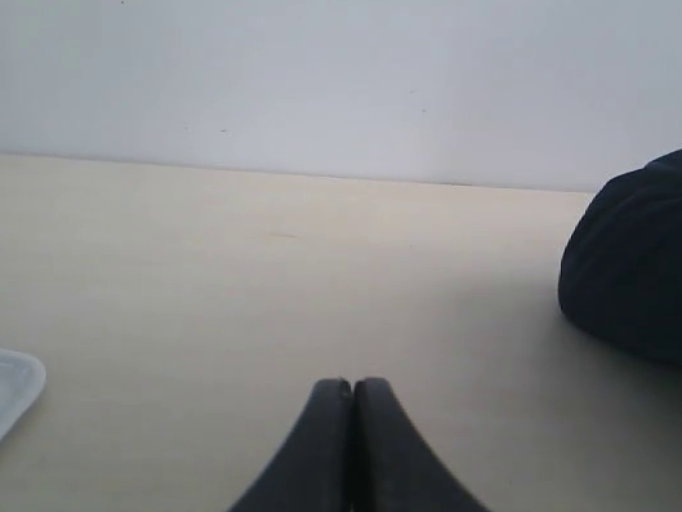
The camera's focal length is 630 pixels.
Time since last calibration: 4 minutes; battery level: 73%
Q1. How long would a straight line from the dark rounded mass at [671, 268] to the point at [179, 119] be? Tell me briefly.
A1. Around 50.4 centimetres.

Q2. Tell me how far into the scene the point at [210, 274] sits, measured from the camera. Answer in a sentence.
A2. The camera is 51.1 centimetres from the point at [210, 274].

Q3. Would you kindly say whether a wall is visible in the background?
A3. Yes, it is.

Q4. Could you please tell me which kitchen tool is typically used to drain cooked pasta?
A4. A colander

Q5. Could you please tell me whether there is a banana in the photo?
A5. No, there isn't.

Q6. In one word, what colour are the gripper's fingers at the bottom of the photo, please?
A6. Black

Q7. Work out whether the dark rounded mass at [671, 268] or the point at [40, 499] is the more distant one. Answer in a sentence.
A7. My answer is the dark rounded mass at [671, 268].

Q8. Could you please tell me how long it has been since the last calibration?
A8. It has been 4 minutes since the last calibration.

